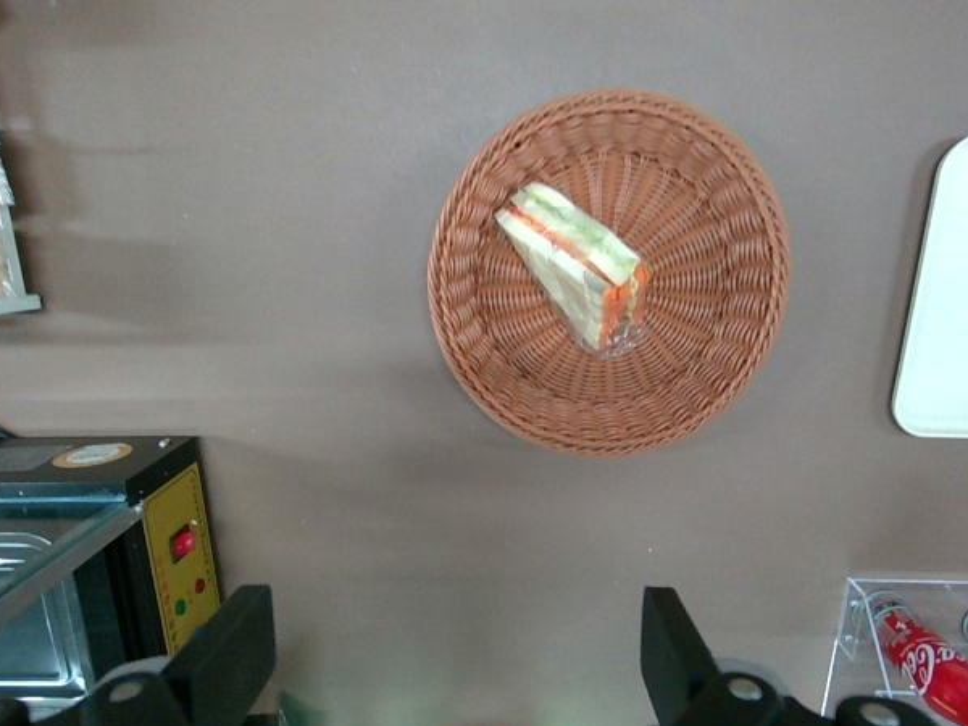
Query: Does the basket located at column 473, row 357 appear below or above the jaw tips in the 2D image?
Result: above
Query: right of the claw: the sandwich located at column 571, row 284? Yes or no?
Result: yes
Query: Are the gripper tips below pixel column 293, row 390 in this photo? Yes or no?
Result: yes
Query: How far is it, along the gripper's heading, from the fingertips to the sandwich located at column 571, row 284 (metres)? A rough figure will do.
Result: 0.31 m
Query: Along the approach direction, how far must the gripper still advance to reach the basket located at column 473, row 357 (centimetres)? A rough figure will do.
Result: 38 cm
